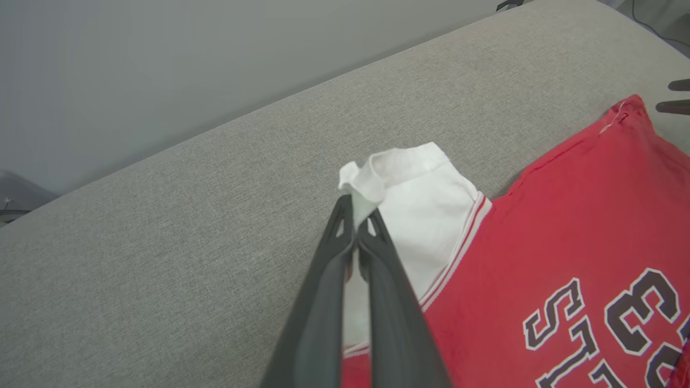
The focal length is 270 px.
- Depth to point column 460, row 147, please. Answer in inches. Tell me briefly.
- Point column 460, row 147 sits 10.2 inches from the camera.
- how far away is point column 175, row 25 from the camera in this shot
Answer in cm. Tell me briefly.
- Point column 175, row 25 sits 35.2 centimetres from the camera.
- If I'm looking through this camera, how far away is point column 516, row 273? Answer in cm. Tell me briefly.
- The distance between the lens and point column 516, row 273 is 20.4 centimetres.
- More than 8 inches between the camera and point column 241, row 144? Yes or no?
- yes
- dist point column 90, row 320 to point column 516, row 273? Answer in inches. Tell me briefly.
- The distance from point column 90, row 320 to point column 516, row 273 is 12.8 inches.
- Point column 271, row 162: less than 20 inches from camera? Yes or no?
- yes
